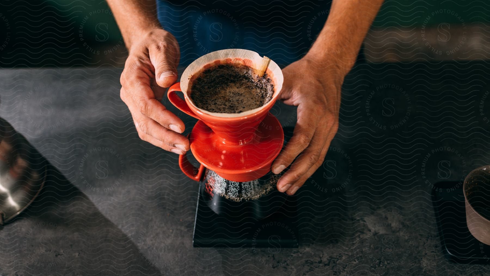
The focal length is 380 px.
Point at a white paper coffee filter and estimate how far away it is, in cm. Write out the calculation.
Pixel: (230, 58)
Endpoints: (182, 74), (281, 71)
Span in pixels = √((281 - 182)² + (74 - 71)²) = 99 px
Actual span ≈ 10.5 cm
Distance from the camera = focal length × actual span / span in pixels = 380 × 10.5 / 99 = 40.3 cm
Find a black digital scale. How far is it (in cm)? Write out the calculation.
Pixel: (246, 225)
Endpoints: (194, 231), (296, 220)
Span in pixels = √((296 - 194)² + (231 - 220)²) = 103 px
Actual span ≈ 13.8 cm
Distance from the camera = focal length × actual span / span in pixels = 380 × 13.8 / 103 = 50.9 cm
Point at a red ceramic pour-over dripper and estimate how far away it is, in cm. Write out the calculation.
Pixel: (232, 132)
Endpoints: (205, 55), (248, 180)
Span in pixels = √((248 - 205)² + (180 - 55)²) = 132 px
Actual span ≈ 14.4 cm
Distance from the camera = focal length × actual span / span in pixels = 380 × 14.4 / 132 = 41.5 cm
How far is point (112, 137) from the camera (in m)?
0.640
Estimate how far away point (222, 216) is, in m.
0.522
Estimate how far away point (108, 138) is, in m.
0.639
